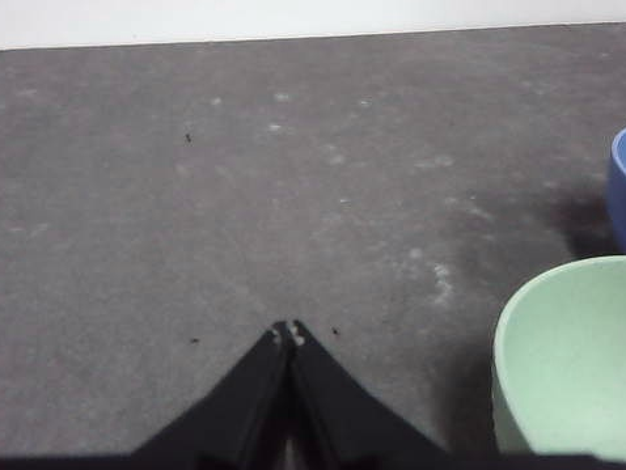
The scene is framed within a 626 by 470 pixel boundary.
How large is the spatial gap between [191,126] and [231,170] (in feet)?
0.326

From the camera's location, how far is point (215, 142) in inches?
20.21

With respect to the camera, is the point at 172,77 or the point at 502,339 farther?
the point at 172,77

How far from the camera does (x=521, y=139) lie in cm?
53.1

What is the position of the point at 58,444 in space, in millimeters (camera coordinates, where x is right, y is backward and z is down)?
(-110, -257, 91)

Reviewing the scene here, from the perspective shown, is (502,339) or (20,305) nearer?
(502,339)

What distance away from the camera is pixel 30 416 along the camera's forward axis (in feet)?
0.880

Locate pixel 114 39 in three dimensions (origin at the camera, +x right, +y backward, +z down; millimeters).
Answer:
(-254, -748, -250)

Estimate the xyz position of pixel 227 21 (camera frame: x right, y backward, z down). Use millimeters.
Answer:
(-112, -765, -278)

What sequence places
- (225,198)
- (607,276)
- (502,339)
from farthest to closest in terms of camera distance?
(225,198), (607,276), (502,339)

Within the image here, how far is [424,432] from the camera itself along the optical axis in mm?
269

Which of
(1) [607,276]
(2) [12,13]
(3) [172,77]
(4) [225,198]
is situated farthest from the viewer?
(2) [12,13]

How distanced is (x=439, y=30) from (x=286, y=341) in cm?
79.1

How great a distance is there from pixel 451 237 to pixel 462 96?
26.8cm

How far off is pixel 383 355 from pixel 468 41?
59.4 cm

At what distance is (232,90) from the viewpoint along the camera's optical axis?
2.032 feet

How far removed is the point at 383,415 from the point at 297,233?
0.309 m

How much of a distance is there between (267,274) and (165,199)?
11.7 cm

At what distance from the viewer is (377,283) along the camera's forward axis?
14.00 inches

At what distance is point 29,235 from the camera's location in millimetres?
387

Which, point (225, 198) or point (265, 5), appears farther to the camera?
point (265, 5)

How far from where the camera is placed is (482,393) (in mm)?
289

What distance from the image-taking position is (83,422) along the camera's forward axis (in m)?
0.267
